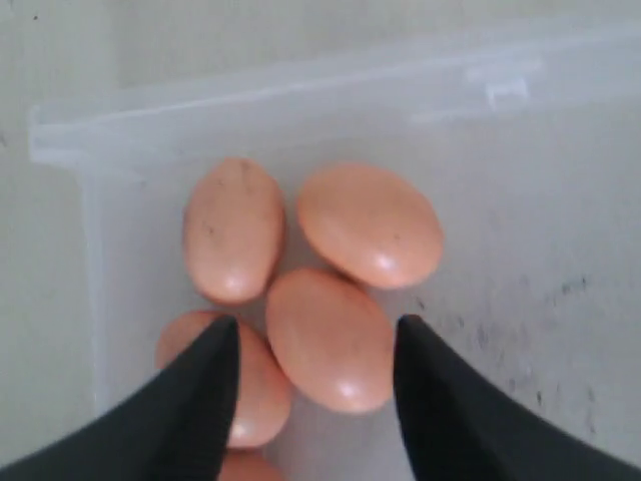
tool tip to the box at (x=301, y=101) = 129 mm
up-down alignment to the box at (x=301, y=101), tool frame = 44 mm up
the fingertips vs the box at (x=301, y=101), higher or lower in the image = lower
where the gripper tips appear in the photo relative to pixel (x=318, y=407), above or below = above
